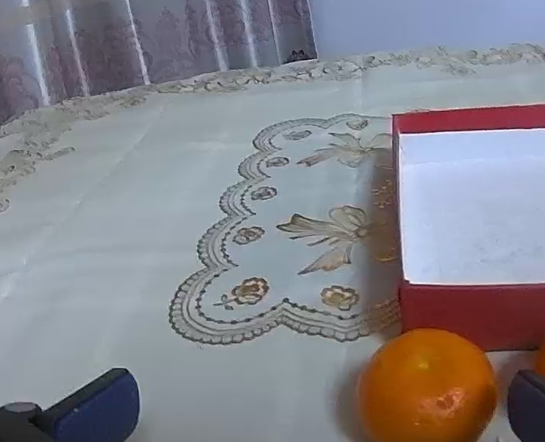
Let me know the depth of the point at (329, 4). Report lengths in cm. Roughly is fine. 132
Could you estimate how far the point at (512, 164) is from the camera (cm)? Roughly is fine. 33
depth of the point at (211, 190) relative to the point at (416, 239), how much more
Report lengths in cm. Roughly is fine. 10
What's the as-the-crow-flies distance from the point at (512, 164) to the point at (298, 412) (cm)? Roughly is fine. 23
